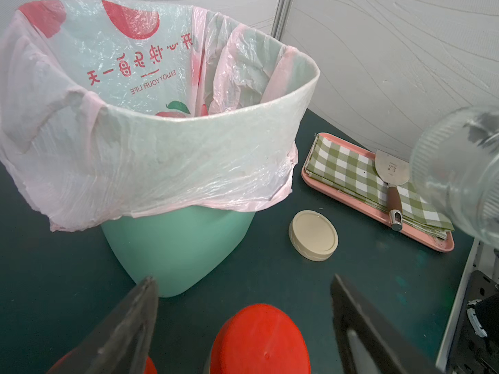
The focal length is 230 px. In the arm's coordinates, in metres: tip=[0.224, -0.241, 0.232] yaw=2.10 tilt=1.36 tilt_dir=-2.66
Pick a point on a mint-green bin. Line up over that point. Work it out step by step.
Mint-green bin: pixel (172, 246)
Spot straight below the gripper: (214, 357)
Error right in the picture ≈ -0.045 m
Error up in the picture ≈ 0.072 m
Picture right, in the arm's axes = (cos(yaw), sin(yaw)) = (cos(2.10), sin(2.10)) = (-0.505, 0.863)
Picture up, in the arm's axes = (-sin(yaw), cos(yaw)) = (-0.863, -0.505)
Move = error right × picture right + error up × picture up = -0.045 × (-0.505, 0.863) + 0.072 × (-0.863, -0.505) = (-0.039, -0.075) m
Goal = tip + move = (0.224, -0.241) + (-0.039, -0.075) = (0.185, -0.316) m
Distance to move = √((-0.039)² + (-0.075)²) = 0.085 m
Lined up to begin with (within 0.02 m)? 0.085 ≥ 0.02, so no
